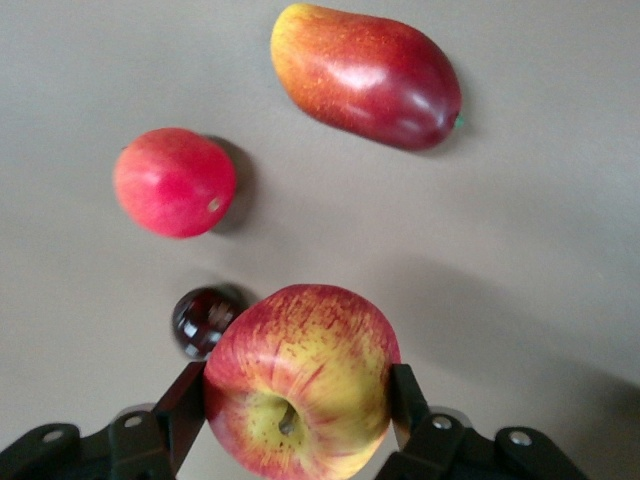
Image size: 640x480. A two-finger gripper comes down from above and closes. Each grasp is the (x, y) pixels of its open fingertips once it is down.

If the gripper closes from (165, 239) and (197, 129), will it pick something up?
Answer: Yes

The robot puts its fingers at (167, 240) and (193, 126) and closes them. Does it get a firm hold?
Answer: Yes

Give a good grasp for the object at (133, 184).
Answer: [[164, 118], [192, 246]]

